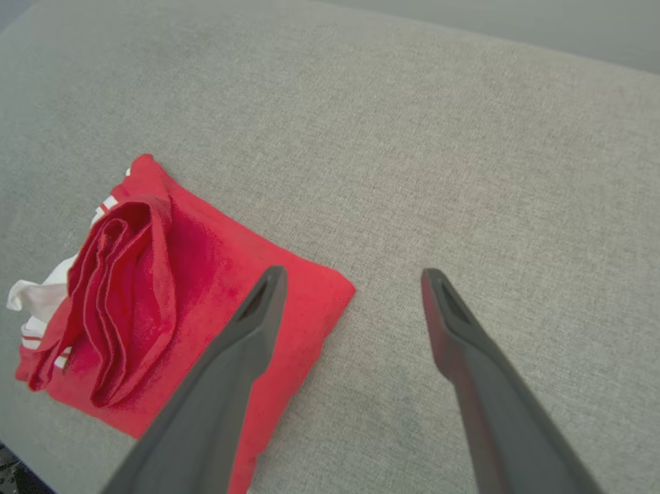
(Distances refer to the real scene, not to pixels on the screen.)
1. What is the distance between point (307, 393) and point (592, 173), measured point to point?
Looks like 249 mm.
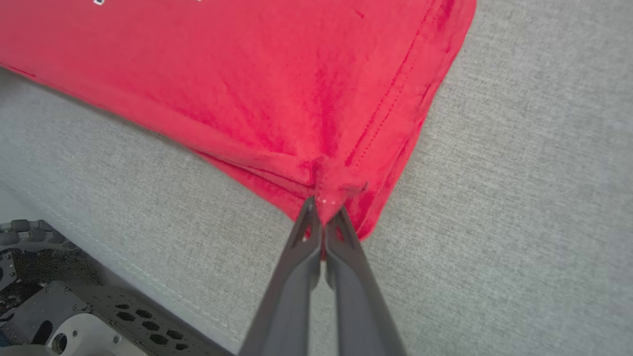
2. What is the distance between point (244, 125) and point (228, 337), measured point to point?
Looks like 111 mm.
